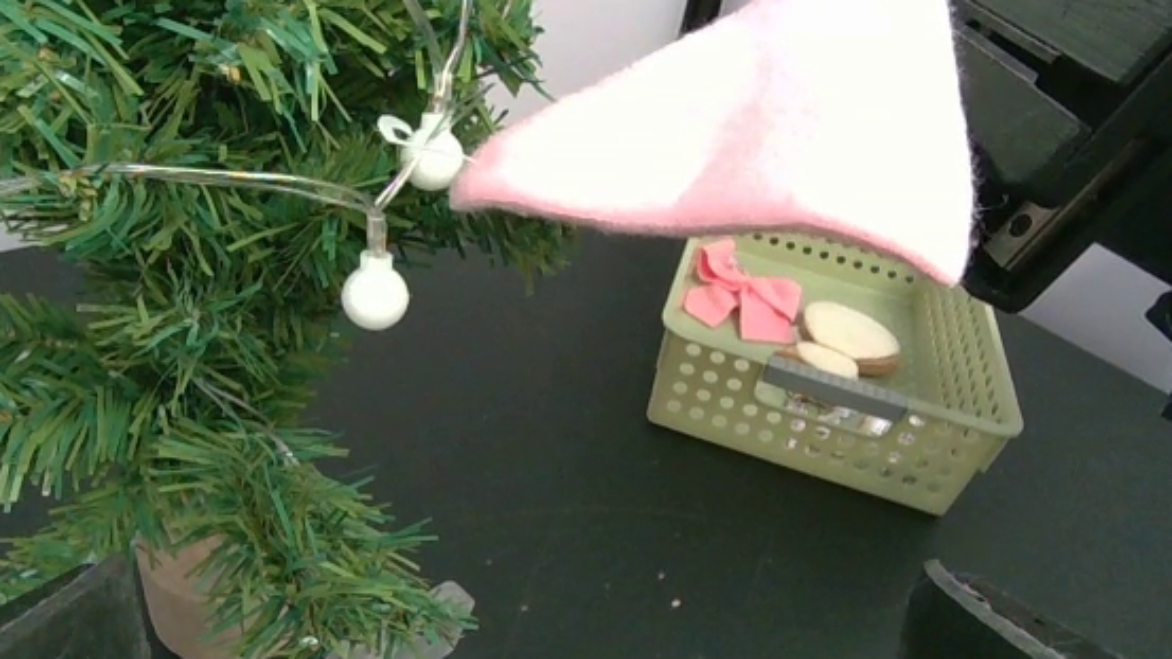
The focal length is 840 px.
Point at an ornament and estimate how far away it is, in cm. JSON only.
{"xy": [429, 147], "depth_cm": 19.8}
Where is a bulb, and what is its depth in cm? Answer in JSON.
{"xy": [374, 291], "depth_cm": 19.3}
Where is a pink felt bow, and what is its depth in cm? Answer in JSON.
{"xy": [764, 299], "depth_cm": 66.6}
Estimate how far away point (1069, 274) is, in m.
0.747
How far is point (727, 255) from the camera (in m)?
0.699
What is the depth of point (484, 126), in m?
0.215
